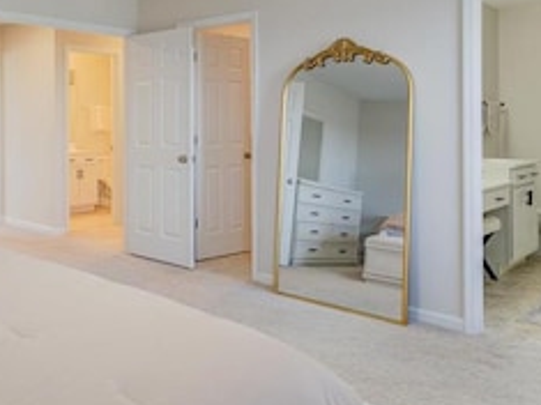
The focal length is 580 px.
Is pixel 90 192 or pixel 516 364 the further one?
pixel 90 192

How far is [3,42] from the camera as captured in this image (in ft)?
20.3

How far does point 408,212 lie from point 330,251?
65 cm

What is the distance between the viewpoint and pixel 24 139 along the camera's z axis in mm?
6232

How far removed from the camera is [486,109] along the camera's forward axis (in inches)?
256

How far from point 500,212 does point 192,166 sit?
2365 mm

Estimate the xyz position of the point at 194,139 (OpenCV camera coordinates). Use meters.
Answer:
(-0.67, -0.54, 4.90)

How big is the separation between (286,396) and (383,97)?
10.2 feet

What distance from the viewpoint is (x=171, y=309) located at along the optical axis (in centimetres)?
162

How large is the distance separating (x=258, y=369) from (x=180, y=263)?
12.4 ft

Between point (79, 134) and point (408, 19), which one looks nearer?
point (408, 19)

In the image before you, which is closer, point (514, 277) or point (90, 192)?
point (514, 277)

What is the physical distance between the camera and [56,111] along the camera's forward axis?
5.96m

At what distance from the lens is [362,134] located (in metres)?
4.20

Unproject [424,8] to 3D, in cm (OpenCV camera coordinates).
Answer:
(90, -122, 382)

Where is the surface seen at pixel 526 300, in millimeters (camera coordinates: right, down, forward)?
(1617, 606, 4703)

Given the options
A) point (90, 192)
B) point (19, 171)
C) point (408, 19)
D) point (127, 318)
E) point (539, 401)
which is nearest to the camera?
point (127, 318)

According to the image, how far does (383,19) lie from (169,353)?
10.5 ft

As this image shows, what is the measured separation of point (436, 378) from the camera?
3.21 meters

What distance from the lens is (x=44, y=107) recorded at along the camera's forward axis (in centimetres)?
602

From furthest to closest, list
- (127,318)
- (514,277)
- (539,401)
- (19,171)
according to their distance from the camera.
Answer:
(19,171) > (514,277) > (539,401) > (127,318)

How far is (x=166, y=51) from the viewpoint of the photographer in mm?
4857

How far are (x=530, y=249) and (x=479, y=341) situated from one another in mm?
2257
